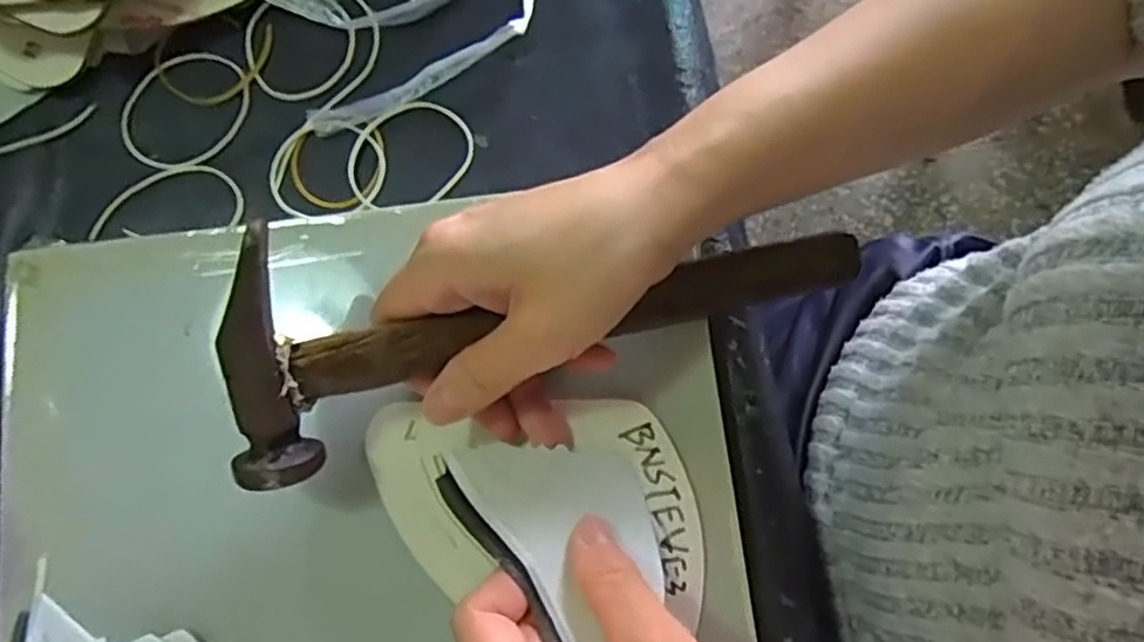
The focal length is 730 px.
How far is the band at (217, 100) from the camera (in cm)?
34.0
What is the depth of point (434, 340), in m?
0.261
